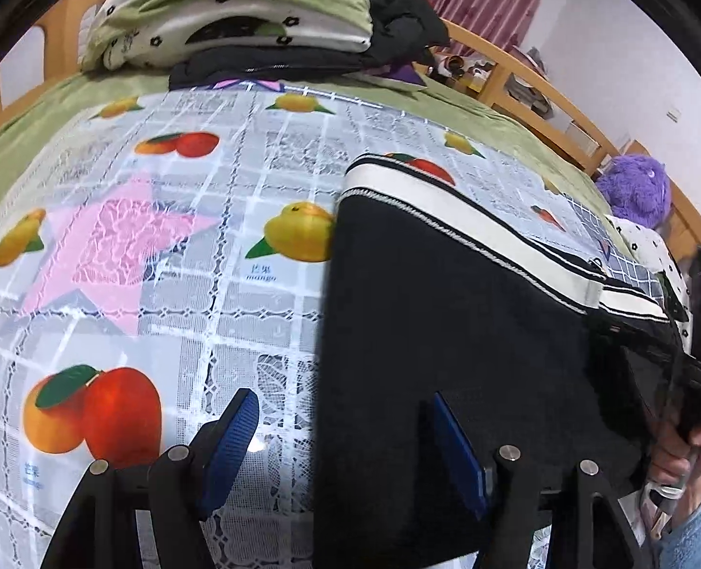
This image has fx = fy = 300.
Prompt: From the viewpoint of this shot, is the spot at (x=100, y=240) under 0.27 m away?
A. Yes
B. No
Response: A. Yes

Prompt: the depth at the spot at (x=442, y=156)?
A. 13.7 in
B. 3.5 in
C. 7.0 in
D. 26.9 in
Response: A. 13.7 in

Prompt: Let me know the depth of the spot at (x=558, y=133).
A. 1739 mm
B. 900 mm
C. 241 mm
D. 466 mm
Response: B. 900 mm

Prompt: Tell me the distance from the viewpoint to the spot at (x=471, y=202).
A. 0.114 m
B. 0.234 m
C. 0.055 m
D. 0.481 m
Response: B. 0.234 m

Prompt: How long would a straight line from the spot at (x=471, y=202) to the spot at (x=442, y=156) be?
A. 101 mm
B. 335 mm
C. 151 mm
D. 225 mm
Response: C. 151 mm

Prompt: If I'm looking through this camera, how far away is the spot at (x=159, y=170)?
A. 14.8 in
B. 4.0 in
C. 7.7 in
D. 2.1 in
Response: C. 7.7 in

